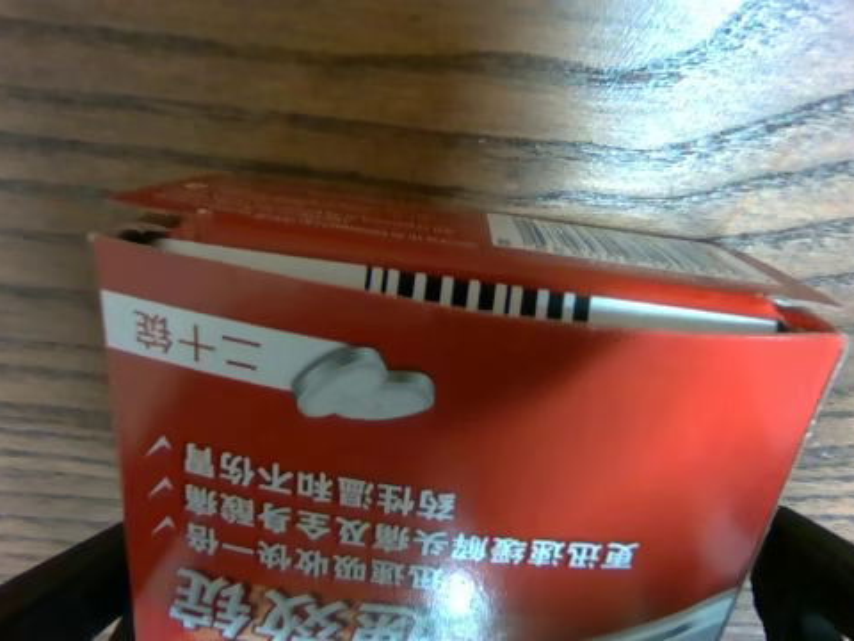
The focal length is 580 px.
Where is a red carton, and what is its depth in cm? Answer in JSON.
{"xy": [479, 465], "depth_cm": 5.5}
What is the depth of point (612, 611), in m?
0.063
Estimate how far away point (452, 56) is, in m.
0.072
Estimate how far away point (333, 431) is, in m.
0.054
